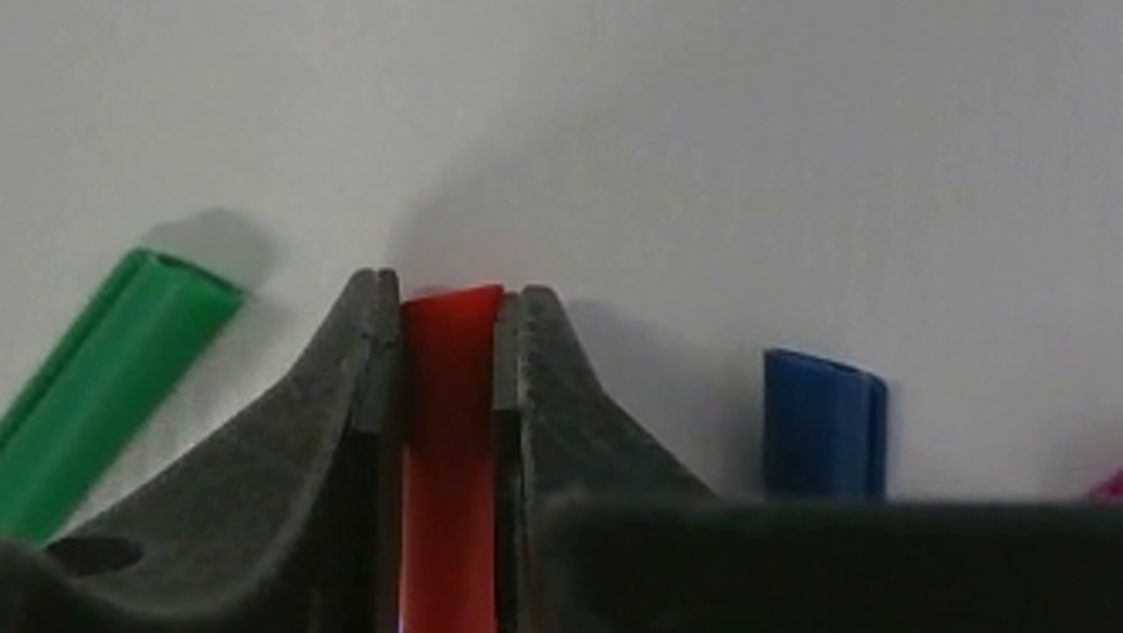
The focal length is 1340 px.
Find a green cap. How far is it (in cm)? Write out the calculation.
Pixel: (160, 309)
Endpoints: (45, 363), (132, 434)
Size in the image = √((132 − 45)² + (434 − 363)²) = 112 px
Real size ≈ 1.3 cm
Distance = focal length × real size ÷ size in the image = 1340 × 1.3 ÷ 112 = 15.6 cm
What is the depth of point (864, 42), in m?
0.151
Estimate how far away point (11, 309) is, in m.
0.157
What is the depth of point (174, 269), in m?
0.149
